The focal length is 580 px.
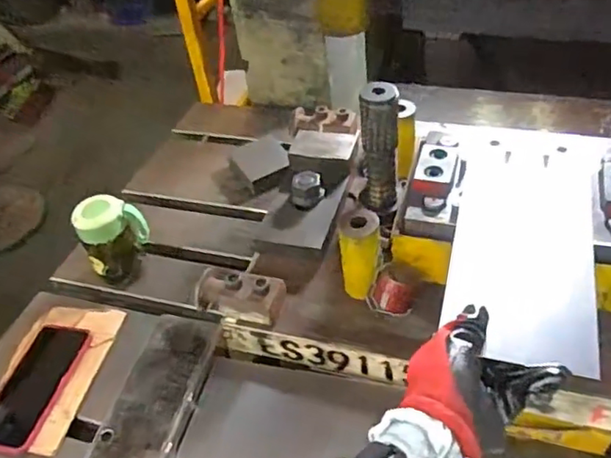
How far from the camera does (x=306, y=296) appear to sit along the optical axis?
0.639m

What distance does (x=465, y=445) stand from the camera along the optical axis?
0.373 meters

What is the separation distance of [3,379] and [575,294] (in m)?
0.683

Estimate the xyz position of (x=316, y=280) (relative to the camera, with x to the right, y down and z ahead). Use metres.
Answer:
(0.013, 0.056, 0.645)

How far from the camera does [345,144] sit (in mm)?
729

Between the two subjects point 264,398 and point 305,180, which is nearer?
point 264,398

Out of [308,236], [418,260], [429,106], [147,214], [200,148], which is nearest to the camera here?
[418,260]

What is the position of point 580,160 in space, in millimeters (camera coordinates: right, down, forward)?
(290, -72, 607)

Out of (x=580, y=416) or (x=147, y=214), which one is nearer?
(x=580, y=416)

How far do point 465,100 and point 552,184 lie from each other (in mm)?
996

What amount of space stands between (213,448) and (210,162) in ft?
1.967

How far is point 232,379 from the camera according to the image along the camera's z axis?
603 millimetres

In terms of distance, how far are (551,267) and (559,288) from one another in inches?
0.94

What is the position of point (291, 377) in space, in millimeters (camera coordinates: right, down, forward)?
(-14, 156, 621)

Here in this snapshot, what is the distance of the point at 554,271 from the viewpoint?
514 millimetres

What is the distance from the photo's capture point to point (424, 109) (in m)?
1.491

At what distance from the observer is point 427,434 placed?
1.206ft

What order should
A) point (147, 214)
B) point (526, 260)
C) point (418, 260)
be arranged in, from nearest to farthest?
1. point (526, 260)
2. point (418, 260)
3. point (147, 214)

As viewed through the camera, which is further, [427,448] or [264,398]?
[264,398]

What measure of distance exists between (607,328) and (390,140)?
282 mm

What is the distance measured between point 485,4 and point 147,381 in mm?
453

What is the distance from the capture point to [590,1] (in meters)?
0.395

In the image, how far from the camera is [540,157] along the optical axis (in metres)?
0.620
